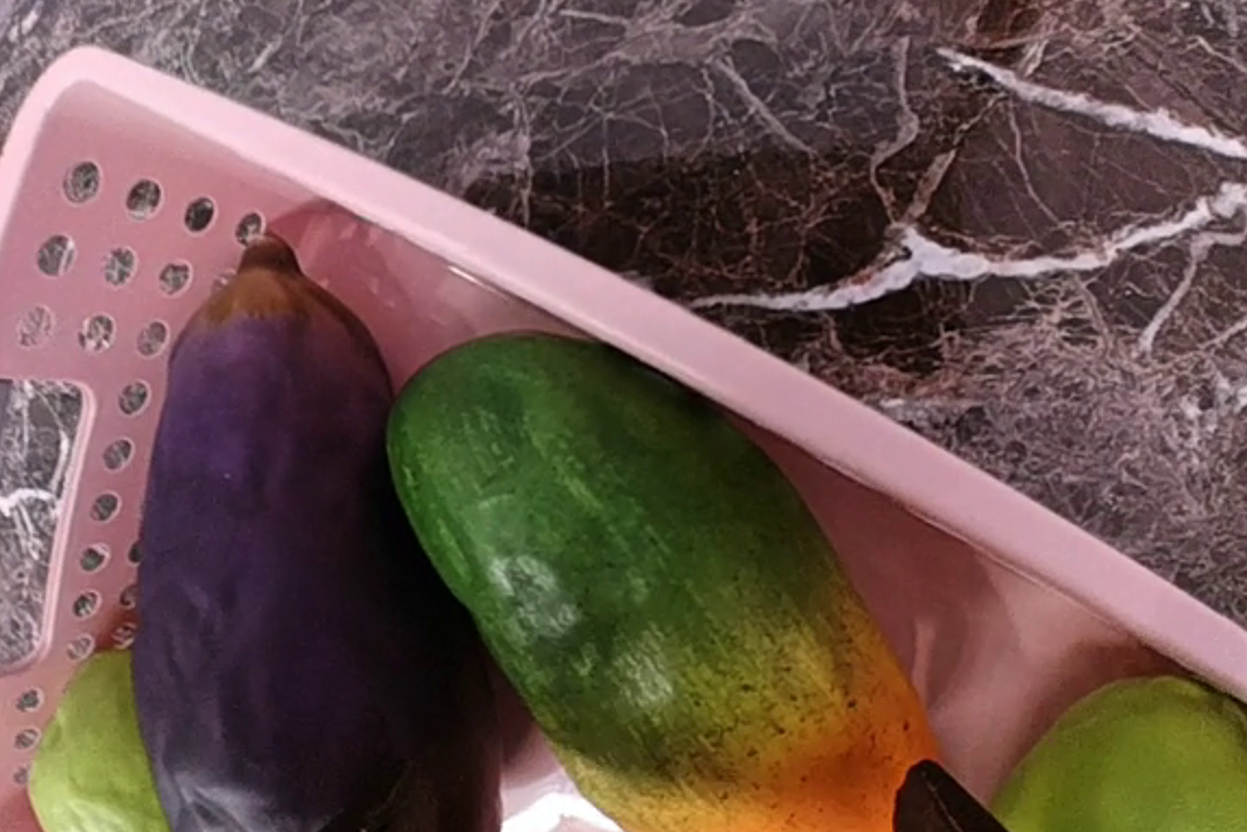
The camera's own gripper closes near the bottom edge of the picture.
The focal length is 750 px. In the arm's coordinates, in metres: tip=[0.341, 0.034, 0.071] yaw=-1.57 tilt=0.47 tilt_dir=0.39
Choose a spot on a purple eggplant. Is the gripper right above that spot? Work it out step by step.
Purple eggplant: pixel (260, 600)
Spot straight below the gripper: (674, 783)
Error right in the image ≈ -0.067 m
Error up in the image ≈ 0.025 m
Image right, in the arm's axes = (cos(yaw), sin(yaw)) = (cos(-1.57), sin(-1.57)) = (0.001, -1.000)
Image up, in the arm's axes = (-sin(yaw), cos(yaw)) = (1.000, 0.001)
Move = error right × image right + error up × image up = -0.067 × (0.001, -1.000) + 0.025 × (1.000, 0.001) = (0.025, 0.067) m
Target = tip + move = (0.341, 0.034) + (0.025, 0.067) = (0.366, 0.101) m
Distance to move = √(0.025² + 0.067²) = 0.072 m
Lined up (within 0.02 m)? 0.072 ≥ 0.02, so no
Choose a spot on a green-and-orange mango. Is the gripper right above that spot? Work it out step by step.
Green-and-orange mango: pixel (664, 624)
Spot straight below the gripper: (674, 783)
Error right in the image ≈ -0.002 m
Error up in the image ≈ 0.025 m
Image right, in the arm's axes = (cos(yaw), sin(yaw)) = (cos(-1.57), sin(-1.57)) = (0.001, -1.000)
Image up, in the arm's axes = (-sin(yaw), cos(yaw)) = (1.000, 0.001)
Move = error right × image right + error up × image up = -0.002 × (0.001, -1.000) + 0.025 × (1.000, 0.001) = (0.025, 0.002) m
Target = tip + move = (0.341, 0.034) + (0.025, 0.002) = (0.366, 0.036) m
Distance to move = √(0.025² + 0.002²) = 0.025 m
Lined up (within 0.02 m)? 0.025 ≥ 0.02, so no
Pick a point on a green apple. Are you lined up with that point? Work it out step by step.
Green apple: pixel (1184, 820)
Spot straight below the gripper: (674, 783)
Error right in the image ≈ 0.075 m
Error up in the image ≈ -0.004 m
Image right, in the arm's axes = (cos(yaw), sin(yaw)) = (cos(-1.57), sin(-1.57)) = (0.001, -1.000)
Image up, in the arm's axes = (-sin(yaw), cos(yaw)) = (1.000, 0.001)
Move = error right × image right + error up × image up = 0.075 × (0.001, -1.000) + (-0.004) × (1.000, 0.001) = (-0.004, -0.075) m
Target = tip + move = (0.341, 0.034) + (-0.004, -0.075) = (0.337, -0.041) m
Distance to move = √((-0.004)² + (-0.075)²) = 0.075 m
Lined up (within 0.02 m)? 0.075 ≥ 0.02, so no
